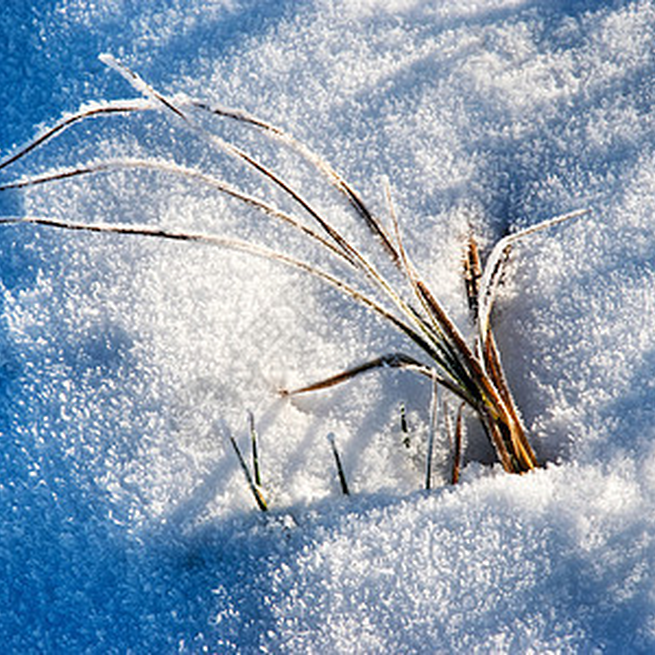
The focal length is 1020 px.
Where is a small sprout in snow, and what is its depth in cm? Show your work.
Position in the image: (304, 219)
Edges: (62, 121), (533, 455)
Apparent span = sqrt((533 - 62)**2 + (455 - 121)**2) = 577 px
Real span ~ 18.0 cm
Depth = focal length * real span / apparent span = 1020 * 18.0 / 577 = 31.8 cm
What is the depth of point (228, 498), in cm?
30.9
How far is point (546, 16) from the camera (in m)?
0.365
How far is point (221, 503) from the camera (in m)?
0.309
